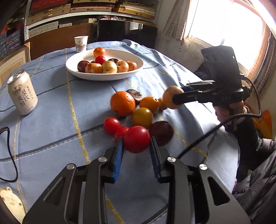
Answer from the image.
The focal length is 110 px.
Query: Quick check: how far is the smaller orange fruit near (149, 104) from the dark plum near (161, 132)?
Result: 6.5cm
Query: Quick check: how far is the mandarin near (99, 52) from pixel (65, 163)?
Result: 37.8cm
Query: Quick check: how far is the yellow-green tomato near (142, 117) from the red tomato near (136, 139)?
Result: 6.5cm
